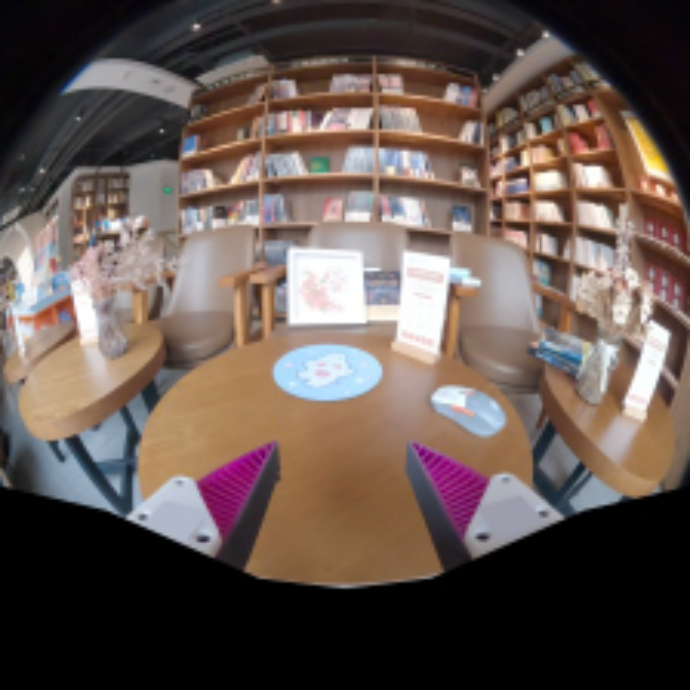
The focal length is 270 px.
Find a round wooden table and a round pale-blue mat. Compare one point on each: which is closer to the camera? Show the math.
Round wooden table: at (340, 432), depth ≈ 35.1 cm
Round pale-blue mat: at (328, 371), depth ≈ 50.0 cm
Depths: 35.1 < 50.0
Answer: round wooden table
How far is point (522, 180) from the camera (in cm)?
226.8
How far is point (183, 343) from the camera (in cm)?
81.1
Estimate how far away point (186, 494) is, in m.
0.081
